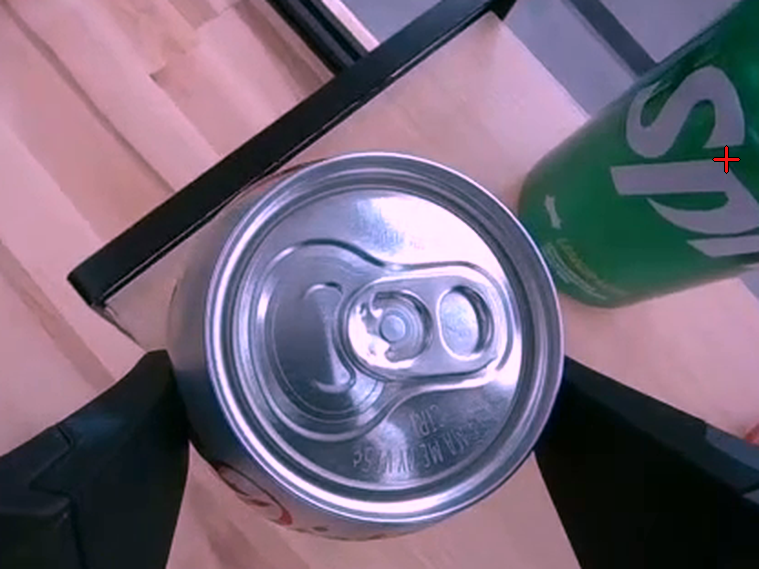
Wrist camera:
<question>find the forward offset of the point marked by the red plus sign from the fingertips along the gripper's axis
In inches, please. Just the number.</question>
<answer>1.5</answer>
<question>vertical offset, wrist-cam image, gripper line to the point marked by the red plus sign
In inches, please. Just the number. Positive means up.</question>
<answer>1.4</answer>
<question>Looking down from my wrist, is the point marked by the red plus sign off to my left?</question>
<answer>No</answer>
